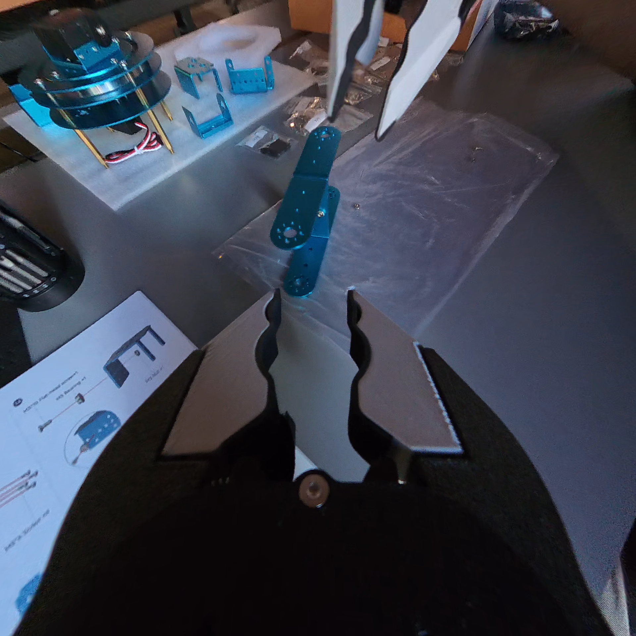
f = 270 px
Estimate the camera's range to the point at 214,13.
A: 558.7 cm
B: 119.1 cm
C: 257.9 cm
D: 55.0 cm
C
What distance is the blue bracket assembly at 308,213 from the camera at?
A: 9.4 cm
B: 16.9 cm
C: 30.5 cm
B
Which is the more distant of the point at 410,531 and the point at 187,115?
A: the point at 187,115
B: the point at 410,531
A
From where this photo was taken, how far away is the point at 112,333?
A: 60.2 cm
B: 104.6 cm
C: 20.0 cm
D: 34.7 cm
C
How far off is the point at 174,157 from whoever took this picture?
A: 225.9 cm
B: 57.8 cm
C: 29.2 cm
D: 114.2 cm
C
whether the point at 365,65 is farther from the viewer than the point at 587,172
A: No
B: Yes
B
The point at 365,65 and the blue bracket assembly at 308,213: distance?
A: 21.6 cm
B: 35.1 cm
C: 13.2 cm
B
